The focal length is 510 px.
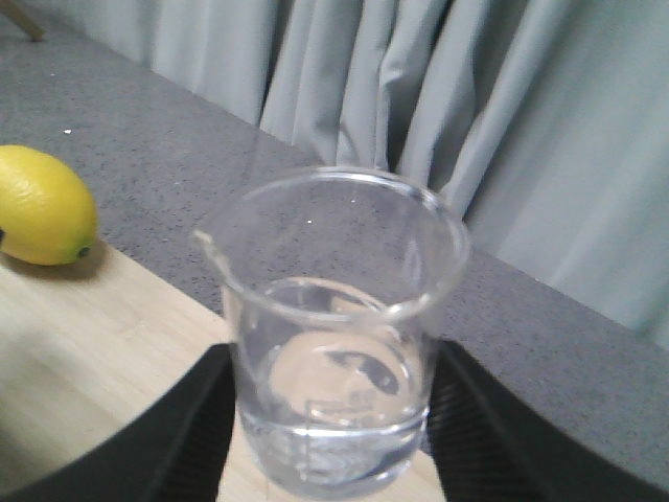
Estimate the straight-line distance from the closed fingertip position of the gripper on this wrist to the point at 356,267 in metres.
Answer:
0.026

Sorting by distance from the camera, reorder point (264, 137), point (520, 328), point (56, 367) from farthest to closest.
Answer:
point (264, 137) > point (520, 328) > point (56, 367)

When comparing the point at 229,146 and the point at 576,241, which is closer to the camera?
the point at 576,241

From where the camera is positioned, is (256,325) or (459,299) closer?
(256,325)

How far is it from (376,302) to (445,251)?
0.099ft

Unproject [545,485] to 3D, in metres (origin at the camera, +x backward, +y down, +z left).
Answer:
(-0.063, 0.030, -0.025)

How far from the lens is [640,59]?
0.464 metres

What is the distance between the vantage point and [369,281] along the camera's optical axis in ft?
0.396

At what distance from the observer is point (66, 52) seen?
2.187 ft

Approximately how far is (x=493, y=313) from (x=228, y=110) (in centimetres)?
42.5

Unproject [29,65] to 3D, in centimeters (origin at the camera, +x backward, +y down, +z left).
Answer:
(-60.4, -20.4, 36.1)

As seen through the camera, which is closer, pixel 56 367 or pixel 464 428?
pixel 464 428

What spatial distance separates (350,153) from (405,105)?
9.6cm

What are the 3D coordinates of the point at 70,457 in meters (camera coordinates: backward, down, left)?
(-0.236, 0.099, 0.122)

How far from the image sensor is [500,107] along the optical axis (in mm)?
503

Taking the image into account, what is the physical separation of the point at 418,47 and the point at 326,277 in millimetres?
446

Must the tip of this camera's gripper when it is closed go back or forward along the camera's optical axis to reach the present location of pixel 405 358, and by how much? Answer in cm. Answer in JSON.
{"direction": "back", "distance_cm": 1.9}

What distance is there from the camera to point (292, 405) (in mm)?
99

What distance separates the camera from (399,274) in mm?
116

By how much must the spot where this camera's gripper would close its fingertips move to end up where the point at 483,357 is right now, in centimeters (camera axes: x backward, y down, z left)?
(-30.3, 6.4, -11.8)

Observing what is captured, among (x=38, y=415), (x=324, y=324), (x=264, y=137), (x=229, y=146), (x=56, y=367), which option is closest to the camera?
(x=324, y=324)

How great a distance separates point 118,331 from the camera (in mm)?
302

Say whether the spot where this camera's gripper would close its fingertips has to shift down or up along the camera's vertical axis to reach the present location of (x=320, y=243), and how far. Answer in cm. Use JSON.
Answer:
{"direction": "up", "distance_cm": 3.1}

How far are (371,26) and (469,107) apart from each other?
13.0 centimetres

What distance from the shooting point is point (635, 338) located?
52.1 centimetres

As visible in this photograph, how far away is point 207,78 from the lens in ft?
2.221

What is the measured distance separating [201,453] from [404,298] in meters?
0.055
